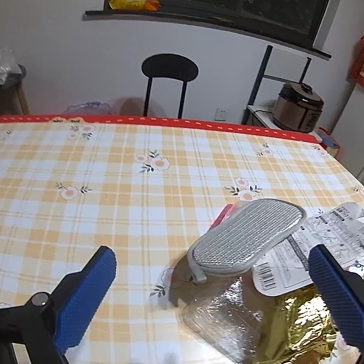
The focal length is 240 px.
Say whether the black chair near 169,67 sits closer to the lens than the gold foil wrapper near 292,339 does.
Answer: No
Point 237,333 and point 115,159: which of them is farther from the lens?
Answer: Probably point 115,159.
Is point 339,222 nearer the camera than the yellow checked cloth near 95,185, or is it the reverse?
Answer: Point 339,222, by the look of it.
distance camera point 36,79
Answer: It's 103.8 centimeters away.
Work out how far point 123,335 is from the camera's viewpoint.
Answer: 23.3 centimeters, roughly.
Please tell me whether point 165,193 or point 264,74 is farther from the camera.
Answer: That's point 264,74.
